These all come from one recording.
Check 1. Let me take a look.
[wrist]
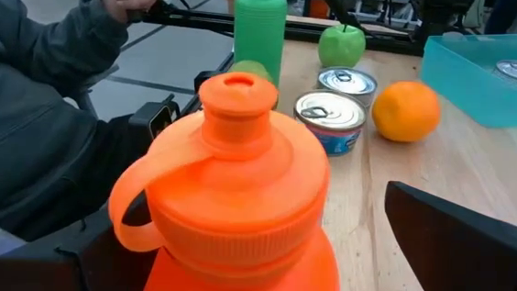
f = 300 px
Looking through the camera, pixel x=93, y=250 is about 6.3 cm away.
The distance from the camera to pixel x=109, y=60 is 54.4 cm.
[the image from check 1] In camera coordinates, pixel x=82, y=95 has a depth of 55.4 cm.
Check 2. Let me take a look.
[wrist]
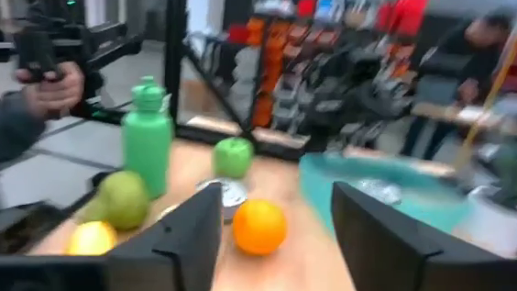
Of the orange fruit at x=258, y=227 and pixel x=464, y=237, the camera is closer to the orange fruit at x=258, y=227.
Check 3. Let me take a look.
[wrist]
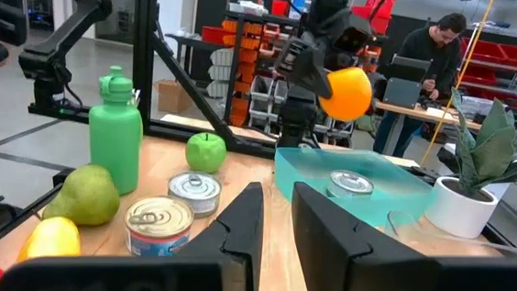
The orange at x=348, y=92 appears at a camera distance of 40.0 cm.
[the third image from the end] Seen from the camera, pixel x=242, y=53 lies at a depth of 41.8 cm.
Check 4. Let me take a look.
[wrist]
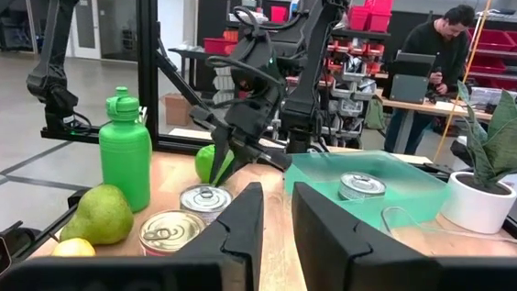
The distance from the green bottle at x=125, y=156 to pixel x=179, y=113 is 297.4 cm.
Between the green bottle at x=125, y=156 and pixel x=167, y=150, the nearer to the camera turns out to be the green bottle at x=125, y=156.
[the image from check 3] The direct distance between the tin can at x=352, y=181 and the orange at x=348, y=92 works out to 24.6 cm.
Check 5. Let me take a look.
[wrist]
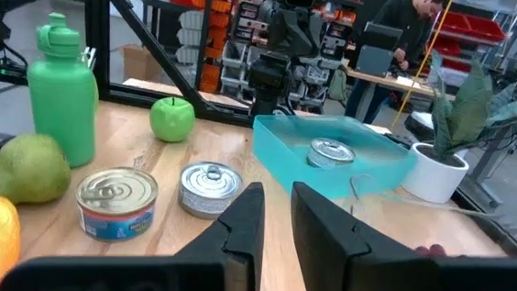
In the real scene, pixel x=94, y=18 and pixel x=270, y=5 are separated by 33.7 cm, point to point.
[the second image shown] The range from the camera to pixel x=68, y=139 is 244.3 cm.
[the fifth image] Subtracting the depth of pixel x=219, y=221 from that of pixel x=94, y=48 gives 49.6 cm.
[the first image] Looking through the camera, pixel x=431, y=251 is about 8.4 cm away.
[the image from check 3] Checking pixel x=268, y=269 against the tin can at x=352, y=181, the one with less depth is pixel x=268, y=269.
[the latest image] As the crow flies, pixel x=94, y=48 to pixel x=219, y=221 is 62.3 cm.
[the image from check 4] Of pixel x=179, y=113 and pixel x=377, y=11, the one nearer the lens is pixel x=377, y=11.
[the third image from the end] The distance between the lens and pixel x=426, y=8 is 442.1 cm.
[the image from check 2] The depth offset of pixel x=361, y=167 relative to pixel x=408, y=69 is -144.1 cm.
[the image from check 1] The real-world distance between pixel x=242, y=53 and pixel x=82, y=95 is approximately 34.5 cm.
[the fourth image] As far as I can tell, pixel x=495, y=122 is 47.6 cm from the camera.
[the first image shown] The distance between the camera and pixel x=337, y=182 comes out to 32.0 cm.
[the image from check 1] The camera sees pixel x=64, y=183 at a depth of 44.3 cm.
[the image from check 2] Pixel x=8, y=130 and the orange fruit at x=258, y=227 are 51.2 cm apart.
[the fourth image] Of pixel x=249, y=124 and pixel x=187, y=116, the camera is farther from pixel x=187, y=116.
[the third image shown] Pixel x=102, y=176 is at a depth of 38.4 cm.
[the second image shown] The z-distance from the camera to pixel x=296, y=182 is 62.3 cm.
